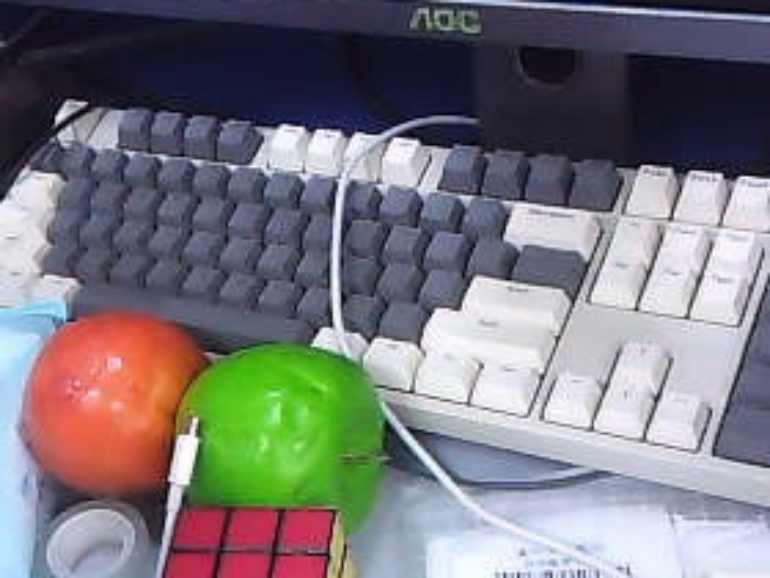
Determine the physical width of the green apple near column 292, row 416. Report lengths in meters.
0.076 m
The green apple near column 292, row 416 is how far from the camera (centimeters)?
44.1 cm
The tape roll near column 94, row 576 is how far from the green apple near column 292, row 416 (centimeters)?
10.6 cm
